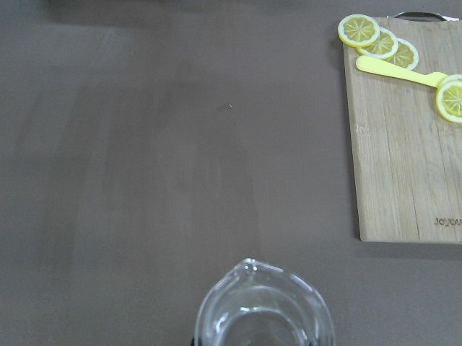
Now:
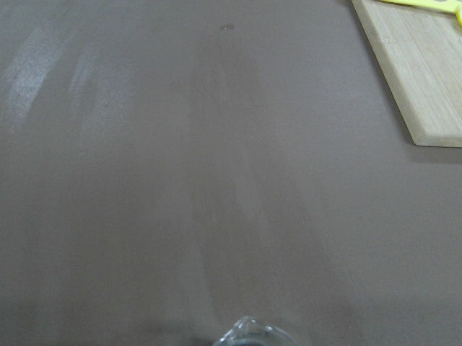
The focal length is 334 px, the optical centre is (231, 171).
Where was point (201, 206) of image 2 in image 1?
[199, 298]
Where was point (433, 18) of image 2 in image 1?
[414, 93]
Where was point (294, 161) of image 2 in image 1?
[265, 258]
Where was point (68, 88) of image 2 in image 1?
[102, 190]
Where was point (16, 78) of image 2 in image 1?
[63, 181]
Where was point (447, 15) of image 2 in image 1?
[429, 88]
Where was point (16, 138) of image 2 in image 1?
[74, 242]
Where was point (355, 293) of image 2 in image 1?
out of view
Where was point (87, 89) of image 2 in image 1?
[116, 190]
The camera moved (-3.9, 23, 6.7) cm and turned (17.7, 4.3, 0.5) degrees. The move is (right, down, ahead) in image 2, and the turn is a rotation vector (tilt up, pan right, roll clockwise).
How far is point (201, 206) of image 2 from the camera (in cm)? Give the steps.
In image 1: (199, 298)
Lens distortion: small
Corrected for the turn = (199, 298) rotated by (-17.7, -4.3, -0.5) degrees = (166, 440)
Disparity in y = 440 - 206 = 234 px
Pixels from centre = 440 - 171 = 269 px
Depth = (focal length * move down - pixels from centre * move ahead) / disparity = (334 * 23 - 269 * 6.7) / 234 = (7682 - 1802.3) / 234 = 5879.7 / 234 = 25.1 cm
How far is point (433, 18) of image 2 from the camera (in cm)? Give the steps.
In image 1: (414, 93)
Lens distortion: small
Corrected for the turn = (414, 93) rotated by (-17.7, -4.3, -0.5) degrees = (379, 197)
Disparity in y = 197 - 18 = 179 px
Pixels from centre = 197 - 171 = 26 px
Depth = (focal length * move down - pixels from centre * move ahead) / disparity = (334 * 23 - 26 * 6.7) / 179 = (7682 - 174.2) / 179 = 7507.8 / 179 = 41.9 cm
